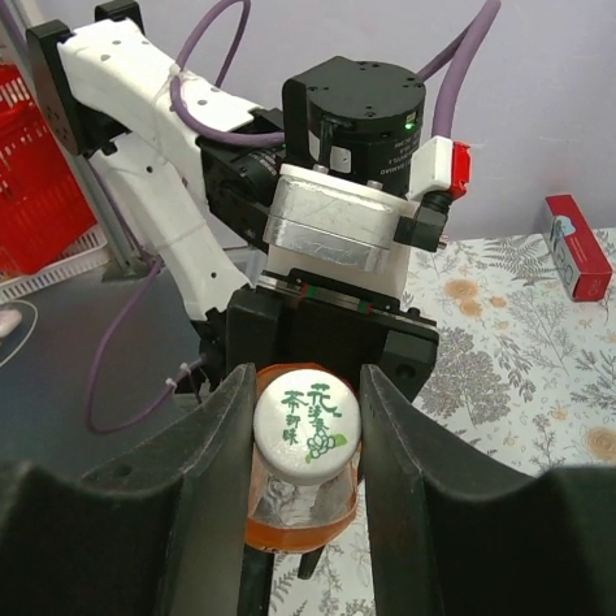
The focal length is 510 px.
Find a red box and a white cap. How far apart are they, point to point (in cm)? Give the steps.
Red box: at (584, 270), depth ≈ 64.7 cm
White cap: at (307, 415), depth ≈ 13.0 cm
Difference in the image plane ≈ 35.3 cm
Depth difference = 64.7 - 13.0 = 51.7 cm
Straight-line distance = √(difference in the image plane² + depth difference²) = √(35.3² + 51.7²) = 62.6 cm
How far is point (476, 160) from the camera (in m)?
0.755
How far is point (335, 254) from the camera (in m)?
0.170
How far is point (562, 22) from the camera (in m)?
0.628
